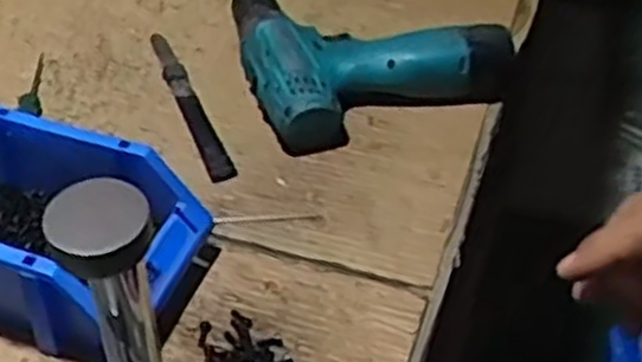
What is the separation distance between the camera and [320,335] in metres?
0.532

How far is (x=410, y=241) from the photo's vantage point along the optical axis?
588 mm

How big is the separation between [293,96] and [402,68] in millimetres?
91

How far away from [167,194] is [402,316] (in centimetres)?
16.3

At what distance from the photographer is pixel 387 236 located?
1.946 ft

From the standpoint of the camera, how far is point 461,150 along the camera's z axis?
656mm

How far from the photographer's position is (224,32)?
73.8 cm

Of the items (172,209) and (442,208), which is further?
(442,208)

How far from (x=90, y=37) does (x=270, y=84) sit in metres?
0.193

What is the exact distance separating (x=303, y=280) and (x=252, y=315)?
0.041 m

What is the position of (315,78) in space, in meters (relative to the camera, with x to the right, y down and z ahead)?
(-0.004, -0.074, 0.634)

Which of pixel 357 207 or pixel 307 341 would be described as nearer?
pixel 307 341

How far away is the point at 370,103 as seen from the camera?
2.230 feet

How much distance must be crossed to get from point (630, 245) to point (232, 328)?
24.9cm

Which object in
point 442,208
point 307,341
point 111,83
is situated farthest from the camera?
point 111,83

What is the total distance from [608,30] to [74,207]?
1.186 metres

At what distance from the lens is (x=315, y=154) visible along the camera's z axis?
25.28 inches

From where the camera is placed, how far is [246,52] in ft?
2.220

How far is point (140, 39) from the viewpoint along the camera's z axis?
28.73 inches

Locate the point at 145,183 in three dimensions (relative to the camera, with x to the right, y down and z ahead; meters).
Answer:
(-0.110, 0.002, 0.546)

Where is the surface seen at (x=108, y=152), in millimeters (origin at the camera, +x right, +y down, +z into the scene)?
(-133, -18, 542)

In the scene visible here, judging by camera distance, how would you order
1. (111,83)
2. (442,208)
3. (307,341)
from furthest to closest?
(111,83)
(442,208)
(307,341)
